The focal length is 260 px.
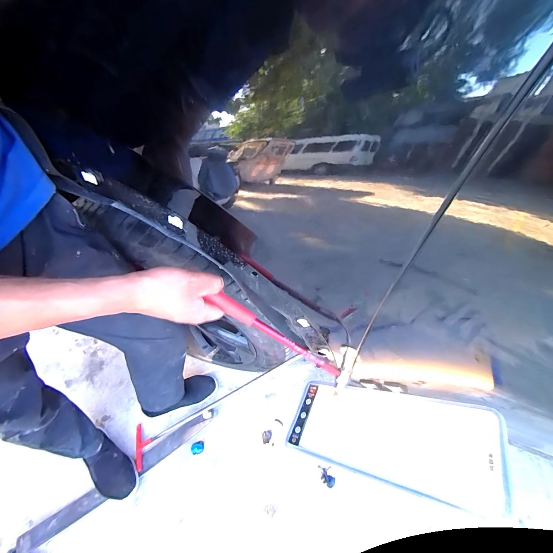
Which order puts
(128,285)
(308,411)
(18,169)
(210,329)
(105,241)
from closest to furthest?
(128,285) → (18,169) → (105,241) → (308,411) → (210,329)

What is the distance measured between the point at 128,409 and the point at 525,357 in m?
1.107

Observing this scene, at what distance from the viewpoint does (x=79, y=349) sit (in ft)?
3.424

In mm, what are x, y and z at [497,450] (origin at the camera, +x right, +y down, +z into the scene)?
(362, 285, 427)

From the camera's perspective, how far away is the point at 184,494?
0.809 metres

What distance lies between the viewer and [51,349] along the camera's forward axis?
100.3 cm

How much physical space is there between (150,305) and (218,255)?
114mm

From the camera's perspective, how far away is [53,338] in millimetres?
1030

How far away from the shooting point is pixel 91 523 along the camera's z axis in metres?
0.774

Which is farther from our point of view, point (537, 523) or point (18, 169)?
point (537, 523)

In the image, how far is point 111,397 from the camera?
37.36 inches

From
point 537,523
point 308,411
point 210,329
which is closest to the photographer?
point 308,411

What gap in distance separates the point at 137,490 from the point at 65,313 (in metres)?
0.873

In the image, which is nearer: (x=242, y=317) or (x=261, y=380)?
(x=242, y=317)

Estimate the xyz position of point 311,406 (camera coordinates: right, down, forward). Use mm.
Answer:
(88, 324, 647)

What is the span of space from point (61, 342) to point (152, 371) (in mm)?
718

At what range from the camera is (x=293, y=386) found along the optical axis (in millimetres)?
986

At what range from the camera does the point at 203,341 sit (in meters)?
0.878

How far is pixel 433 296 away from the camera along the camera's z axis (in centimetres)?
30.3

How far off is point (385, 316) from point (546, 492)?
1206 millimetres

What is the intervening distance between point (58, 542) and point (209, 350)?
0.662 m

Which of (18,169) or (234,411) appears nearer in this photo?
(18,169)

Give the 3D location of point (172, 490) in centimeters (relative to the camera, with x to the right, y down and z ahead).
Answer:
(-32.4, 66.8, 81.1)
